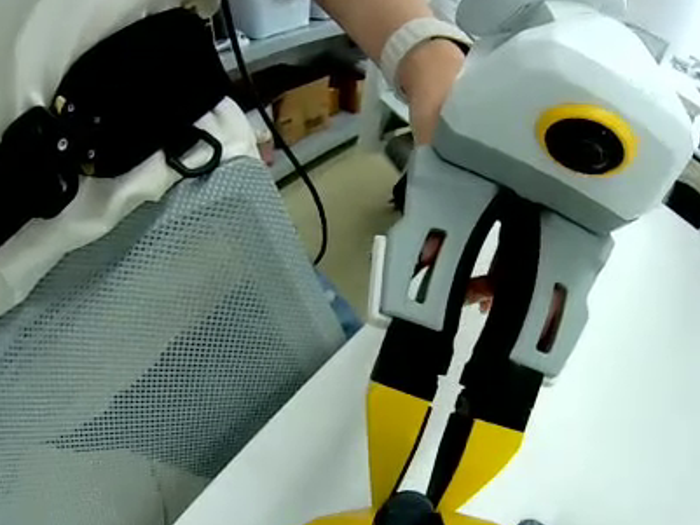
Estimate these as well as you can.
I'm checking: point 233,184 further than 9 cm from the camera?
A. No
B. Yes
B.
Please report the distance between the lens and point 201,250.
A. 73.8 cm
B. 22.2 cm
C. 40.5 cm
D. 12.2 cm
B.
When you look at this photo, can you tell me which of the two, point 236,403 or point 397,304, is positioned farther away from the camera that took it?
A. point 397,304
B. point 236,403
B.
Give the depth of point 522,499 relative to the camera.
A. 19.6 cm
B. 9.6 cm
A.
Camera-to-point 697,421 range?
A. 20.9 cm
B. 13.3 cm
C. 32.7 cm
A.
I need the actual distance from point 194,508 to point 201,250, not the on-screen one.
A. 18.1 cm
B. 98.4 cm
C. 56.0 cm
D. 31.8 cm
A.
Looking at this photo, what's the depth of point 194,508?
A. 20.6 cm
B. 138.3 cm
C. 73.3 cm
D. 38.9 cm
A.
